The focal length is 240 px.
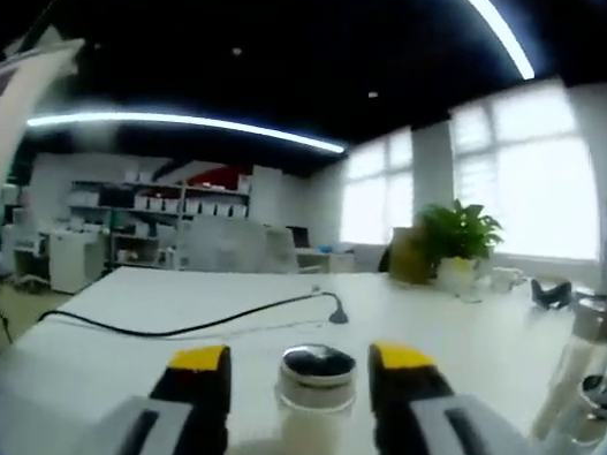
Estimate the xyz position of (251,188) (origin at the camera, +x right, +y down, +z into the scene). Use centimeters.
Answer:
(-113.4, -86.7, 516.2)

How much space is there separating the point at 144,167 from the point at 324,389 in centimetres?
550.0

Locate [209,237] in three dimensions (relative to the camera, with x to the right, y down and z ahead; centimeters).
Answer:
(-53.4, 5.4, 128.8)

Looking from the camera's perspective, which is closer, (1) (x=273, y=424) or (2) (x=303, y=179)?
(1) (x=273, y=424)

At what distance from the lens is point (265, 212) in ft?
17.067

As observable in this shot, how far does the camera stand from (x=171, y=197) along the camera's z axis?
4445 mm

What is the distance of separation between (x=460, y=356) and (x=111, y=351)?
0.482m

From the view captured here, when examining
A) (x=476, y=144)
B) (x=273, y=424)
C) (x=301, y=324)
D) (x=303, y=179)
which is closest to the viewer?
(x=273, y=424)

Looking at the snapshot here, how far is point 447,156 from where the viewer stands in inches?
98.97

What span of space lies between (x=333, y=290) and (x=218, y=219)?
34.10 inches

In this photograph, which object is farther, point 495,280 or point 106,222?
point 106,222

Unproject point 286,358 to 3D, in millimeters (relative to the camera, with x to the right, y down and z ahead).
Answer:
(-10, 74, 121)

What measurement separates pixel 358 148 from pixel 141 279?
14.066ft

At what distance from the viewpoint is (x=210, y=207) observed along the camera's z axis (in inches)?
186.68

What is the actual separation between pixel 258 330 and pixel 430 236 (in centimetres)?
82.0

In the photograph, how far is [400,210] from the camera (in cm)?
323.6

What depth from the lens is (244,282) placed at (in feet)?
2.527

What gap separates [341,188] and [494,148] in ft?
10.076

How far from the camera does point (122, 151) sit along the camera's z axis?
12.638 ft

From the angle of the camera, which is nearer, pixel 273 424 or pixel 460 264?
pixel 273 424

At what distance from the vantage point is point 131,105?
284.8 centimetres

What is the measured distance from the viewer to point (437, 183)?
2.664m

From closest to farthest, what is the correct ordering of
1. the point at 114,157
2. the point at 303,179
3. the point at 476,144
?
the point at 476,144 → the point at 114,157 → the point at 303,179
